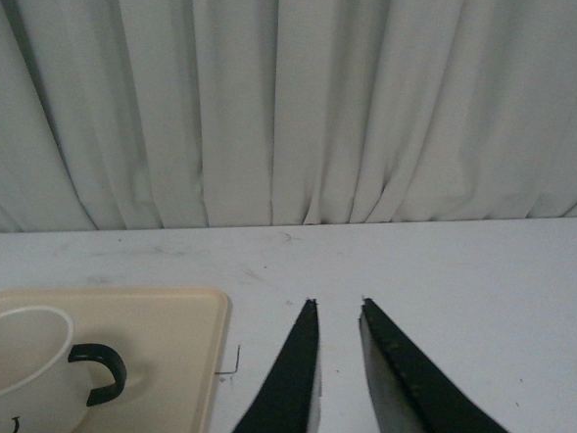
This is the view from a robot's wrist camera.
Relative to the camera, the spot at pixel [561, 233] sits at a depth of 62 centimetres.
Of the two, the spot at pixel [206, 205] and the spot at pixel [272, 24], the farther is the spot at pixel [206, 205].
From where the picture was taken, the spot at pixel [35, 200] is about 58 centimetres away.
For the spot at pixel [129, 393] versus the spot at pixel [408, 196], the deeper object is the spot at pixel [408, 196].
